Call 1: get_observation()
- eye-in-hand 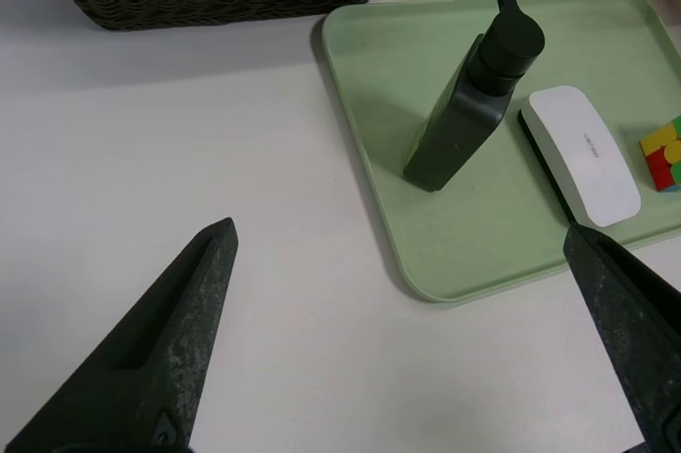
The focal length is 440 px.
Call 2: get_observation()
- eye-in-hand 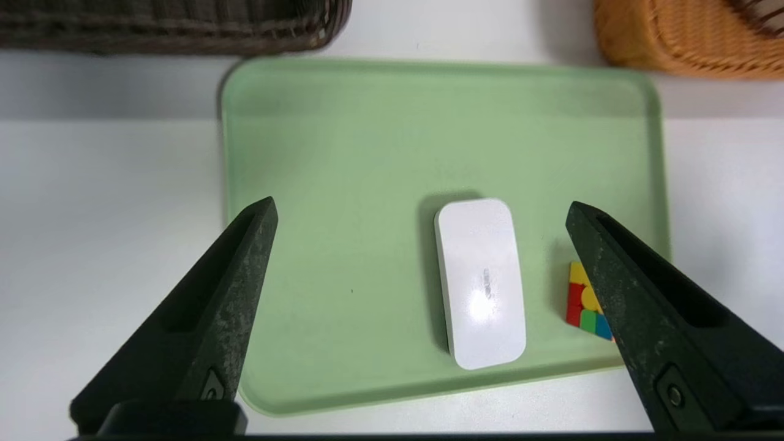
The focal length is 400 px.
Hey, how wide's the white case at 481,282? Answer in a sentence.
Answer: That'd be about 64 mm.
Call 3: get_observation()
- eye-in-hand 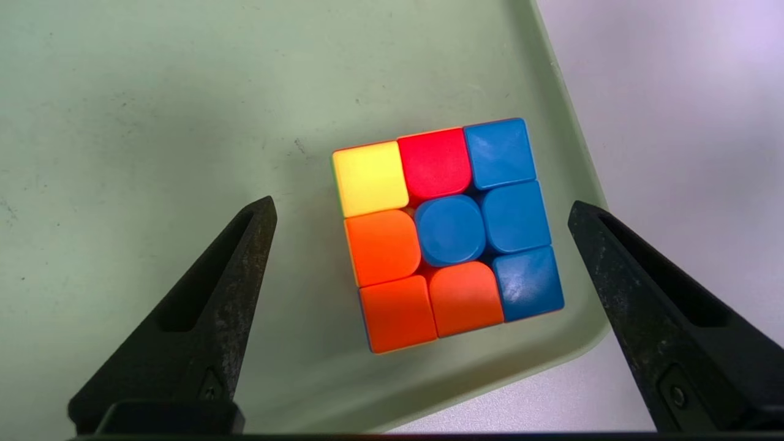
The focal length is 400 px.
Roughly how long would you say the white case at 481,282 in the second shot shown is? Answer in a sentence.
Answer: I'd say 131 mm.
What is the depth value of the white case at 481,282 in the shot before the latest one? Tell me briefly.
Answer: Looks like 300 mm.
